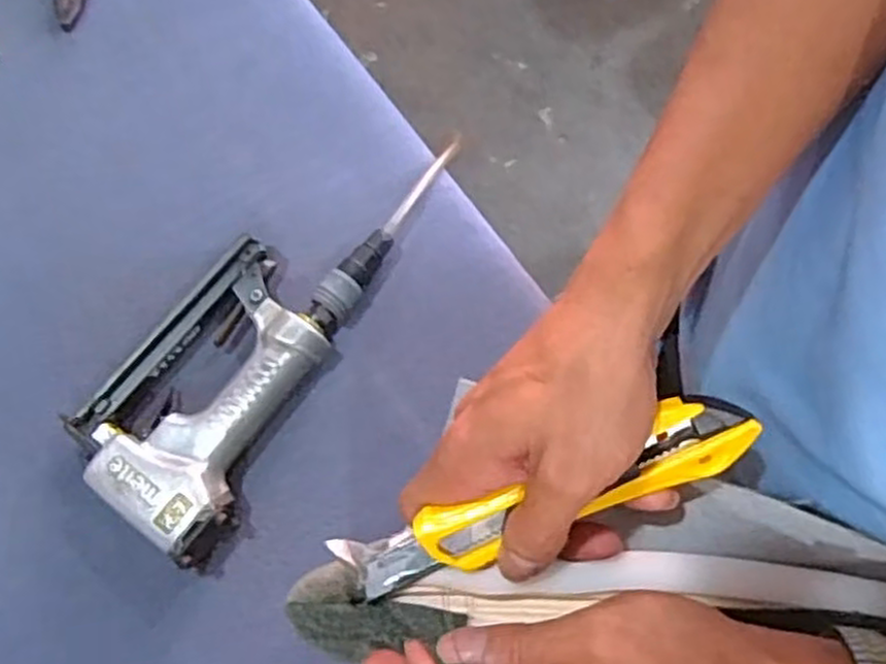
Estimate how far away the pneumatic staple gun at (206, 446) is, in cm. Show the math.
Edge pixels: (305, 317), (114, 509)
True span parallel to the image plane ≈ 18.0 cm
Span in the image = √((305 − 114)² + (509 − 317)²) = 271 px
Focal length ≈ 790 px
Distance from the camera = focal length × true span ÷ span in the image = 790 × 18.0 ÷ 271 = 52.5 cm
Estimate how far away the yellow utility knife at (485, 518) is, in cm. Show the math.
Edge pixels: (363, 575), (757, 418)
True span parallel to the image plane ≈ 16.9 cm
Span in the image = √((757 − 363)² + (575 − 418)²) = 424 px
Distance from the camera = focal length × true span ÷ span in the image = 790 × 16.9 ÷ 424 = 31.5 cm
